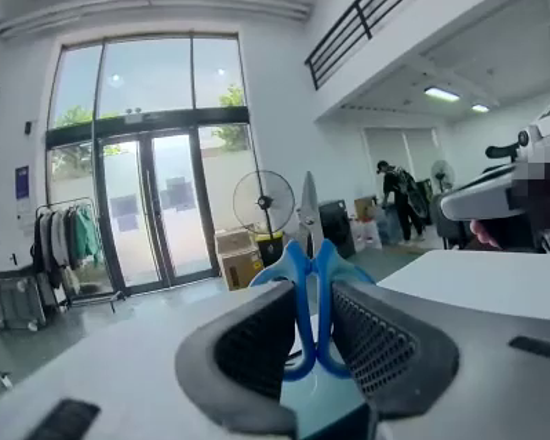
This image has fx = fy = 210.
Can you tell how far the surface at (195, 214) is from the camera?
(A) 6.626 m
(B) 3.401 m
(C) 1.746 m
B
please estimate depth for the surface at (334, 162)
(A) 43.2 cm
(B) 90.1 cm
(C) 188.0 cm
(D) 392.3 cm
D
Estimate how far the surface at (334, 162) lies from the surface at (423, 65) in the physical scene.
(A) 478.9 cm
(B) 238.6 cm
B
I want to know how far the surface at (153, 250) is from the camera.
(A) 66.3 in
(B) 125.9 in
B
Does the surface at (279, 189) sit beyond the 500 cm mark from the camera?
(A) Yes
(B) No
B
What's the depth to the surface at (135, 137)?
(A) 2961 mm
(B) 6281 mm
A
